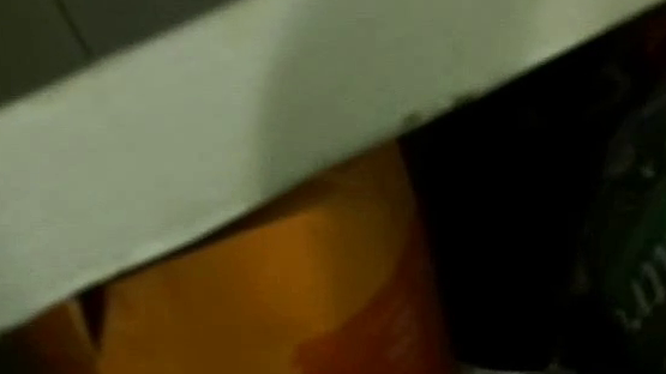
The spot at (285, 236) has a depth from the camera of 13 centimeters.
Between the spot at (180, 288) and the spot at (378, 245), the one that lies farther from the camera is the spot at (378, 245).
The spot at (151, 336) lies at roughly 12 centimeters from the camera.
The spot at (126, 350) is at a depth of 12 centimeters.
The spot at (94, 76) is at a depth of 11 centimeters.
The spot at (255, 167) is at a depth of 11 centimeters.
The Euclidean distance from the spot at (285, 236) to the spot at (151, 336) measures 2 centimeters.
